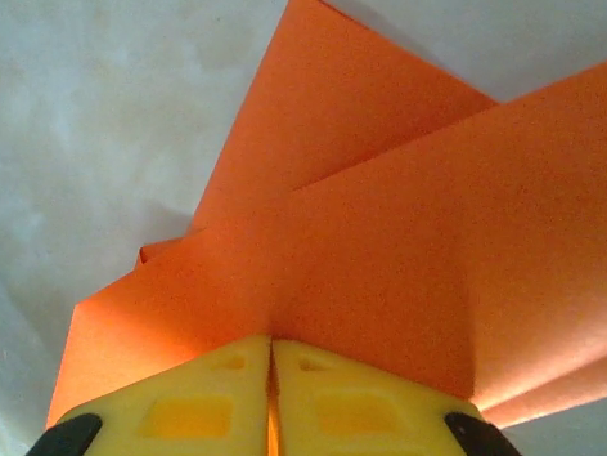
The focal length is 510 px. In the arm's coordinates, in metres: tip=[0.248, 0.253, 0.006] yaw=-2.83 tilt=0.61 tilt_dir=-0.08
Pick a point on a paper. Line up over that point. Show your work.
Paper: pixel (470, 245)
Going straight down, the gripper lands at: (280, 361)
Gap right in the image ≈ 0.031 m
Gap up in the image ≈ 0.031 m
Image right, in the arm's axes = (cos(yaw), sin(yaw)) = (cos(-2.83), sin(-2.83)) = (-0.952, -0.307)
Image up, in the arm's axes = (-sin(yaw), cos(yaw)) = (0.307, -0.952)
Move = gap right * image right + gap up * image up = 0.031 * (-0.952, -0.307) + 0.031 * (0.307, -0.952) = (-0.020, -0.039) m
Target = tip + move = (0.248, 0.253) + (-0.020, -0.039) = (0.228, 0.214) m
Distance to move = sqrt((-0.020)^2 + (-0.039)^2) = 0.044 m
Lined up before moving (within 0.02 m)? 0.044 >= 0.02, so no
